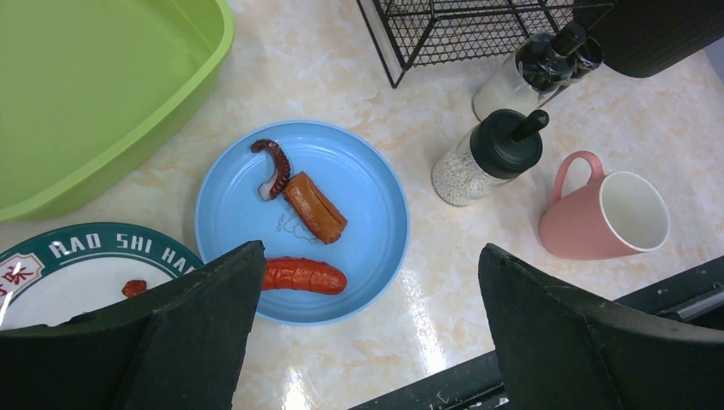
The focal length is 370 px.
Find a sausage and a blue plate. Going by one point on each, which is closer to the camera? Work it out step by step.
Sausage: pixel (300, 273), depth ≈ 32.6 cm
Blue plate: pixel (350, 172), depth ≈ 39.2 cm
Depths: 32.6 < 39.2
Closer to the camera: sausage
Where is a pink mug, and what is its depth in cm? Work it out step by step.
Location: (607, 222)
Edge pixels: (592, 259), (625, 170)
Apparent size = √((625 - 592)² + (259 - 170)²) = 95 px
True size ≈ 9.4 cm
Depth = focal length · true size / apparent size = 370 · 9.4 / 95 = 36.6 cm
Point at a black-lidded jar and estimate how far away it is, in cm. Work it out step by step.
Location: (496, 153)
Edge pixels: (474, 127), (510, 180)
Apparent size = √((510 - 474)² + (180 - 127)²) = 64 px
True size ≈ 5.8 cm
Depth = focal length · true size / apparent size = 370 · 5.8 / 64 = 33.5 cm
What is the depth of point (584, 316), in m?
0.078
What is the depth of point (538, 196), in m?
0.456
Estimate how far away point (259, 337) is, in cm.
32.8
